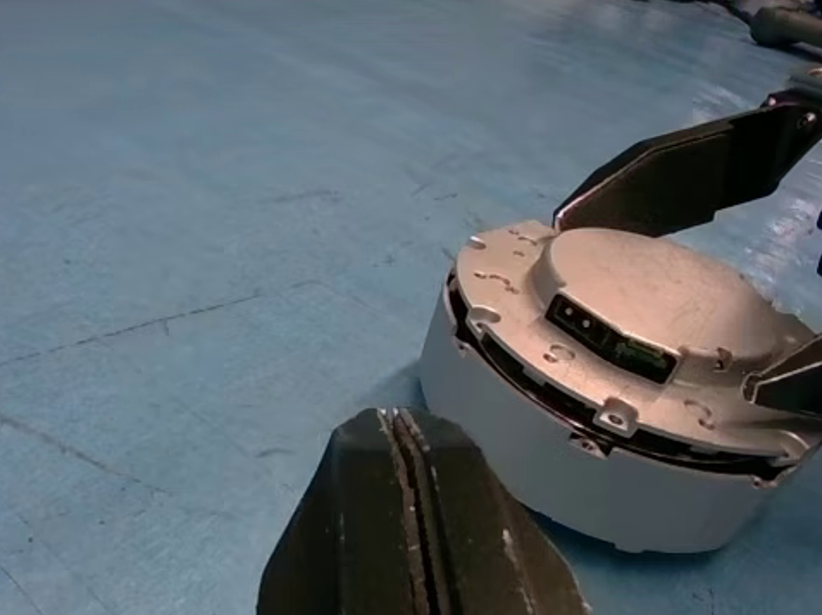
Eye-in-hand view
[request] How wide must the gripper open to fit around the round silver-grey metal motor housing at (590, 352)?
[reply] 8.0 cm.
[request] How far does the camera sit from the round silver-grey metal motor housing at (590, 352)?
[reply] 14.3 cm.
